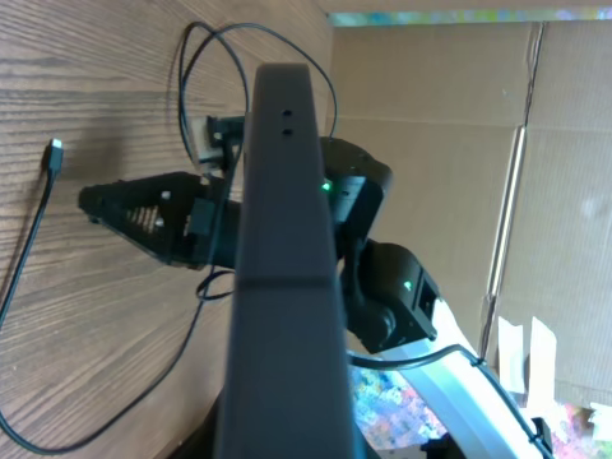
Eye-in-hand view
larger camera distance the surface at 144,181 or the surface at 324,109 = the surface at 324,109
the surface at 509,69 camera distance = 90.1 cm
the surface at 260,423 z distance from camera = 5.2 cm
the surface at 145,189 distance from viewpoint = 30.2 cm
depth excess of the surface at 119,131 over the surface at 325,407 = 34.9 cm
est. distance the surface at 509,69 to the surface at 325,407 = 101.9 cm
